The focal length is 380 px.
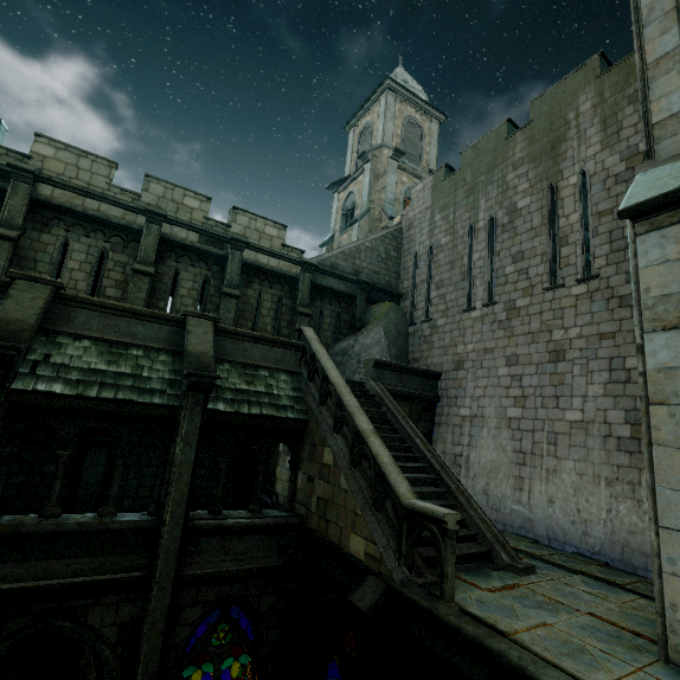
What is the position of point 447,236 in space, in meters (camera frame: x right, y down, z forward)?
(4.57, -4.41, 16.13)

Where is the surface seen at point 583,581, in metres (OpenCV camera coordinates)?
(4.66, 4.61, 7.21)

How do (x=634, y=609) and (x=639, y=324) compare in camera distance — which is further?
(x=634, y=609)

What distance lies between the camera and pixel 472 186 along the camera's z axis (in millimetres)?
15454

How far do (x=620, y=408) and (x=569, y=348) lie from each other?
2.07 metres

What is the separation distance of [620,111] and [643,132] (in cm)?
577

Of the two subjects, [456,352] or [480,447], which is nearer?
[480,447]

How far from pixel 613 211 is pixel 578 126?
3.44 m

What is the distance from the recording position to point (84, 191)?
11.8 m

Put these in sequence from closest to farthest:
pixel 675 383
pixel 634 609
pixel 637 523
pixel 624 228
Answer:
1. pixel 675 383
2. pixel 634 609
3. pixel 637 523
4. pixel 624 228

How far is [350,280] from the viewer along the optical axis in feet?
54.3

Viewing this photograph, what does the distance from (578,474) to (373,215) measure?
740 inches

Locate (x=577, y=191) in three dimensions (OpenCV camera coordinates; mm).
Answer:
(7208, -4507, 11504)

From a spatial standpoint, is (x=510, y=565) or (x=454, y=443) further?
(x=454, y=443)

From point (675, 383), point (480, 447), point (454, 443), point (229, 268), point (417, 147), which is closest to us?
point (675, 383)

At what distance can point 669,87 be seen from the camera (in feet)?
20.7

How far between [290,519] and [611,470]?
25.1 feet

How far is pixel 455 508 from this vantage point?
8.59 meters

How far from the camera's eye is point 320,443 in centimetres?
930

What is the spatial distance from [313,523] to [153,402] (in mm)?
4559

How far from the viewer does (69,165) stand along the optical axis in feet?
38.7

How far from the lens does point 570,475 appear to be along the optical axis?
9.50 m

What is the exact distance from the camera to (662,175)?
5.76 metres
